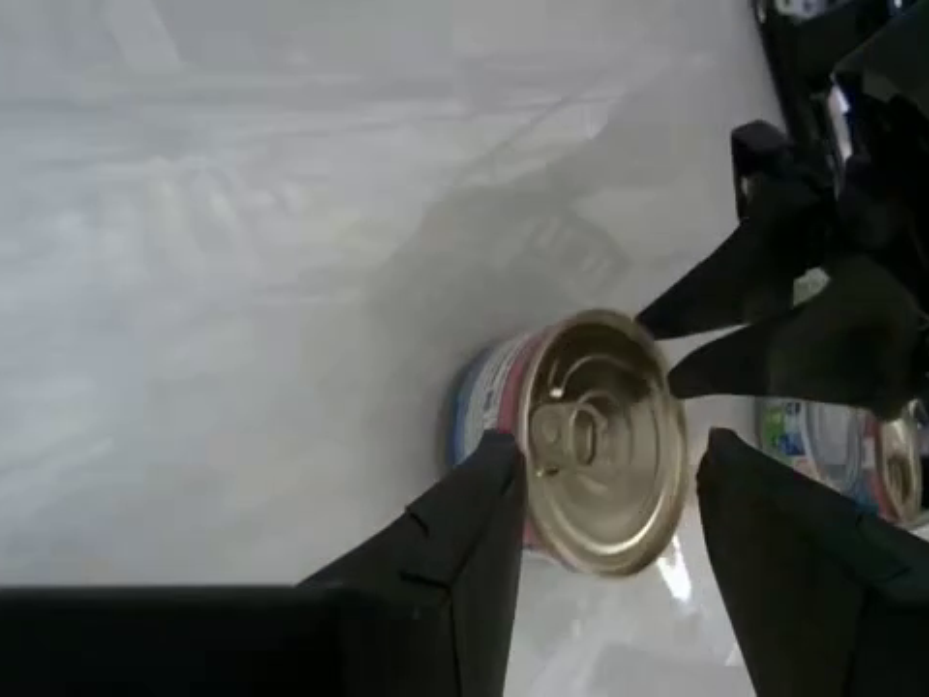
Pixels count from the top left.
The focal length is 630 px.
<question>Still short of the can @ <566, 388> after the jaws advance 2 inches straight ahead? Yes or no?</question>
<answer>Yes</answer>
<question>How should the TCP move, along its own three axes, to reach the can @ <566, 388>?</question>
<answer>0.2 inches left; 0.8 inches down; 3.2 inches forward</answer>
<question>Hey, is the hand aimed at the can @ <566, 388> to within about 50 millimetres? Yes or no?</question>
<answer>Yes</answer>
